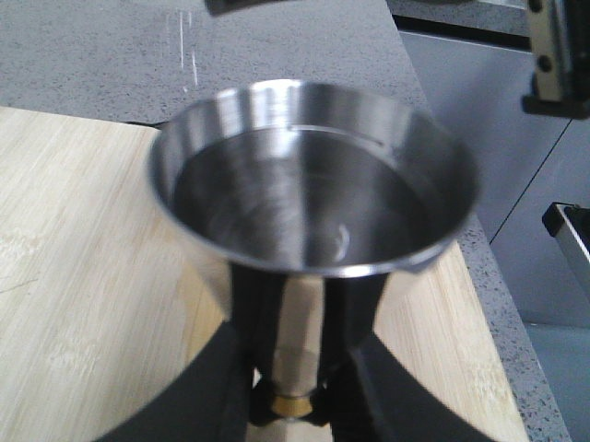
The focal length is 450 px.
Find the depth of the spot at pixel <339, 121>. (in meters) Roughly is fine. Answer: approx. 0.11 m
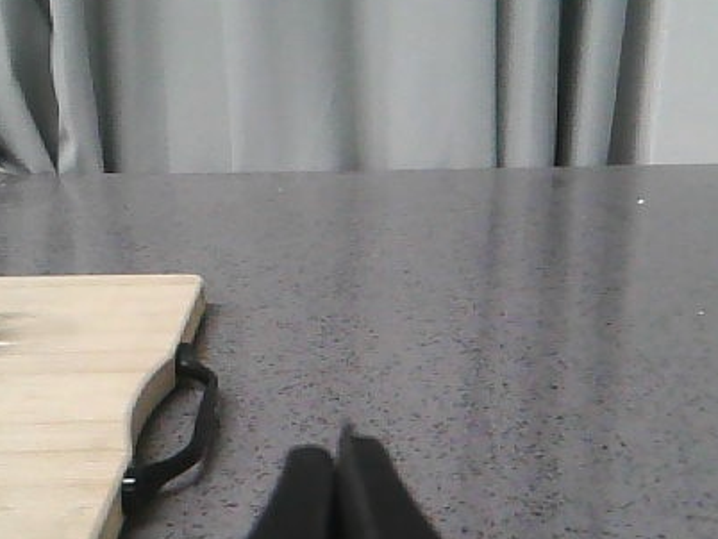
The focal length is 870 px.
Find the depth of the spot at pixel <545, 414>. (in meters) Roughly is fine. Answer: approx. 0.36 m
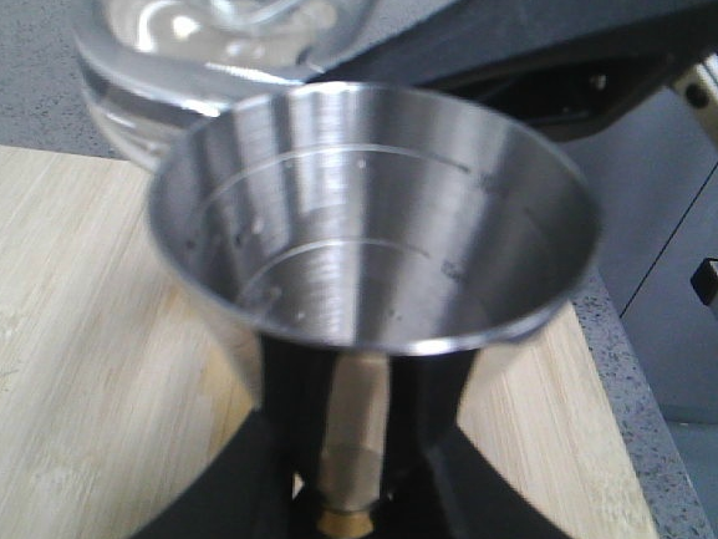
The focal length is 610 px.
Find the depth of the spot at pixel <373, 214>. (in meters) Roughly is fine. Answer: approx. 0.10 m
